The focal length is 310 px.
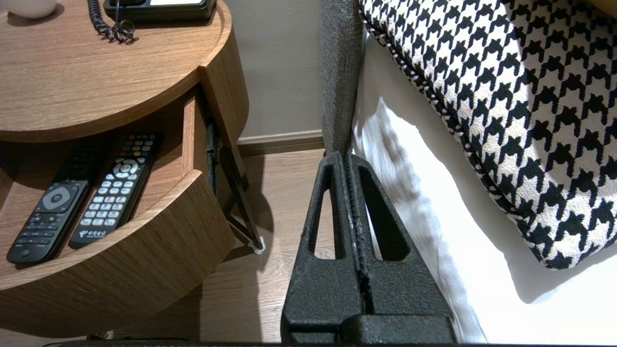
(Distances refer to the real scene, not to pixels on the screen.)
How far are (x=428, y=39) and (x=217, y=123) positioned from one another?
0.310m

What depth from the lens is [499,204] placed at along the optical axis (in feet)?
0.739

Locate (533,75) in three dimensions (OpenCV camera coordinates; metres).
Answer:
(0.147, -0.064, 0.203)

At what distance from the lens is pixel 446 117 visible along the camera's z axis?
0.829ft

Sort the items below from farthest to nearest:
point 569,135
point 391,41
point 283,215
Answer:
1. point 283,215
2. point 391,41
3. point 569,135

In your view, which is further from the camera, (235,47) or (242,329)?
(242,329)

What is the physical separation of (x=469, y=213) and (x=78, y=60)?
1.688ft

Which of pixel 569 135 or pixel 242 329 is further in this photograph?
pixel 242 329

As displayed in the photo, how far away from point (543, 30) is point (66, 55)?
546mm

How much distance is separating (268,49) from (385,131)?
19.71 inches

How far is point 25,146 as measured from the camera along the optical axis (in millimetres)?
442

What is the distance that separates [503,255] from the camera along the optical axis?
0.792 ft

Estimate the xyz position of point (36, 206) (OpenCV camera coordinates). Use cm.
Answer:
(-33.5, 4.2, 37.5)

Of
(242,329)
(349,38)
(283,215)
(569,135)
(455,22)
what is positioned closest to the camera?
(569,135)

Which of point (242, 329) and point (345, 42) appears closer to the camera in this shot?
point (345, 42)

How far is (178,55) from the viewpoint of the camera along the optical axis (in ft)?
1.360

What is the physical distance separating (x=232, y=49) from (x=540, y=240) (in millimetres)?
422

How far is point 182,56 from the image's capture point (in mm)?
413

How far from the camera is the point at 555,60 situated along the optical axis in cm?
19.8

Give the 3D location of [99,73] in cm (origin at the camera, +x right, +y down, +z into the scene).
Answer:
(-27.4, -12.9, 39.8)

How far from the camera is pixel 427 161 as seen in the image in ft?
0.979

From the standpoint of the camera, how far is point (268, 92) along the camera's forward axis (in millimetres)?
879

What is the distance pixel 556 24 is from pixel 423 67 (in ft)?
0.281
